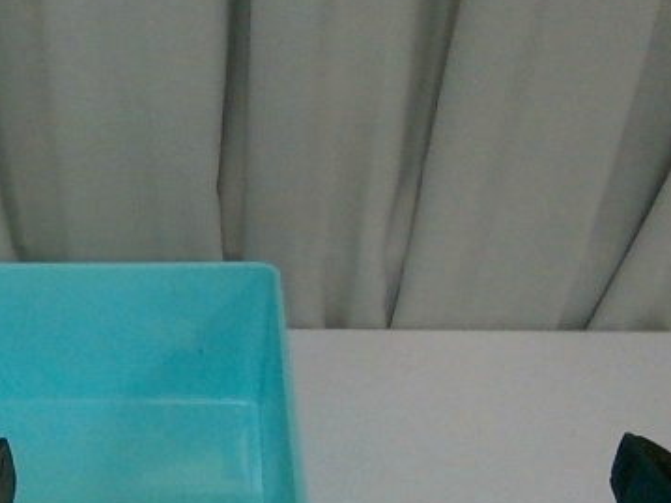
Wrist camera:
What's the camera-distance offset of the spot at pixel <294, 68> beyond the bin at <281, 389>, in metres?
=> 0.090 m
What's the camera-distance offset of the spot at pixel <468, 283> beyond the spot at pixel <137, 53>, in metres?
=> 0.119 m
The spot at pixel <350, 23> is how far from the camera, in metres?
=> 0.444 m
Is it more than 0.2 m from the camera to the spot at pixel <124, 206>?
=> yes
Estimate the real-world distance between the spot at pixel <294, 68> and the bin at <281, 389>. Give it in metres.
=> 0.198 m
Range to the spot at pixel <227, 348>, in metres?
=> 0.466 m
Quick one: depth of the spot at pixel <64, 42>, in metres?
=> 0.427 m
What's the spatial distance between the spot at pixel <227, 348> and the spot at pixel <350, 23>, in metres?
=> 0.209 m
